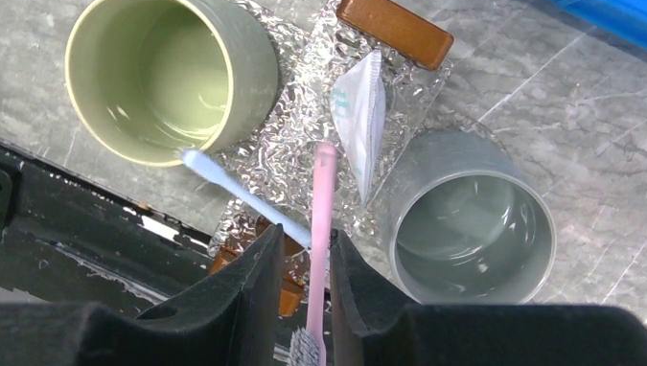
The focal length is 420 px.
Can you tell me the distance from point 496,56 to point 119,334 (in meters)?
0.294

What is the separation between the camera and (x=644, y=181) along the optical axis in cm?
29.7

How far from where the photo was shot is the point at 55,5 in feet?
0.956

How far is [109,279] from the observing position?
350mm

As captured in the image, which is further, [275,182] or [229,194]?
[229,194]

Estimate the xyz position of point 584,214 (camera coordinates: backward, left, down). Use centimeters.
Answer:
(-30.7, -19.3, 2.3)

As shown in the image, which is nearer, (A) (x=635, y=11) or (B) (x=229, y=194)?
(A) (x=635, y=11)

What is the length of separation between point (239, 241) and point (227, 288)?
177 mm

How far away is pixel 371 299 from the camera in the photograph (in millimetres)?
81

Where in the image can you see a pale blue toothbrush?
[242,195]

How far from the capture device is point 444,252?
0.311 metres

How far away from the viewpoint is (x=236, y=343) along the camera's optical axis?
0.237ft

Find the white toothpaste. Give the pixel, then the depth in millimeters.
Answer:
[359, 113], 137 millimeters

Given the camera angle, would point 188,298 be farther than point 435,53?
No

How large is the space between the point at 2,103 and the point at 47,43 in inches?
2.52

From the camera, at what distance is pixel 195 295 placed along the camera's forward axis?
8.5cm

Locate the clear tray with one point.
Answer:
(289,138)

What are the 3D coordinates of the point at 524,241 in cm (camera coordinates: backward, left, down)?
(-26.3, -12.7, 3.7)

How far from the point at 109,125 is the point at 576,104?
0.300 metres

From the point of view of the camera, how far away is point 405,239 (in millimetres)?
307

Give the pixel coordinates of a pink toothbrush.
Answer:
(322,233)
